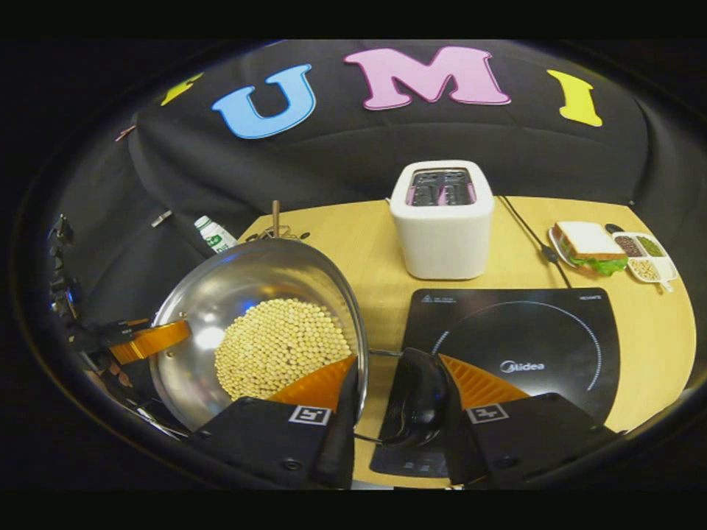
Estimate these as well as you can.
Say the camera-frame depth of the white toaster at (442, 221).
around 21.6 cm
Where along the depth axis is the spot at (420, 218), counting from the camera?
around 22.4 cm
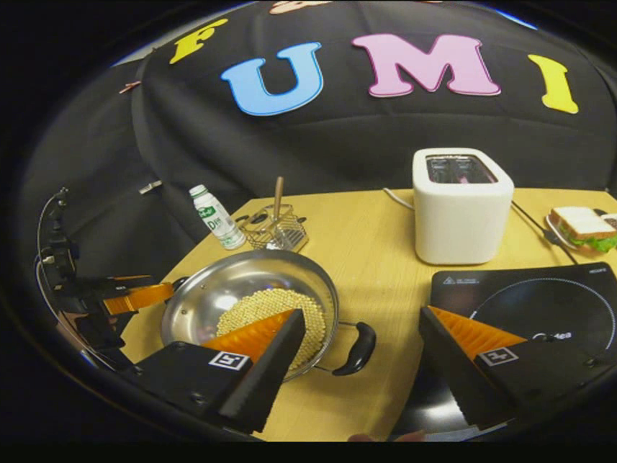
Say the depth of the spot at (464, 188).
around 18.4 cm
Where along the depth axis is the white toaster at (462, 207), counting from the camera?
around 19.0 cm
